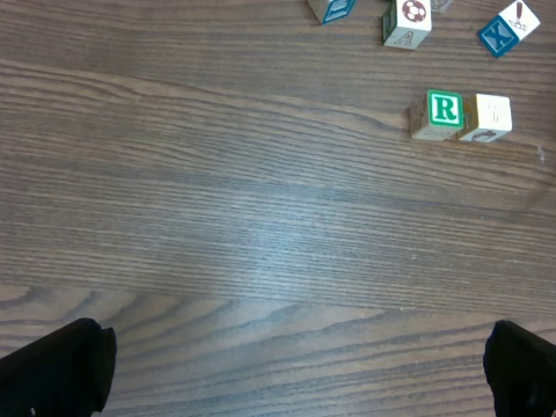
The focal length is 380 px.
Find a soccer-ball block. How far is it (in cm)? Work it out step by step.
Location: (407, 17)
Edges: (382, 24), (431, 24)
Size in pixels = 431 - 382 = 49 px
Physical size ≈ 4.0 cm
Depth = focal length × physical size / size in pixels = 380 × 4.0 / 49 = 31.0 cm
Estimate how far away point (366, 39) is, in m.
0.330
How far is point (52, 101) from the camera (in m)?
0.275
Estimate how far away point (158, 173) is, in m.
0.278
